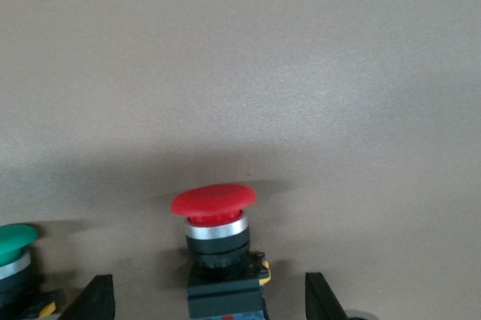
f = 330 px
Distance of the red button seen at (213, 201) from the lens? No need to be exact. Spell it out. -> one hundred fifty-three millimetres
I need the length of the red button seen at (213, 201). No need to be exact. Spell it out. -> forty-one millimetres
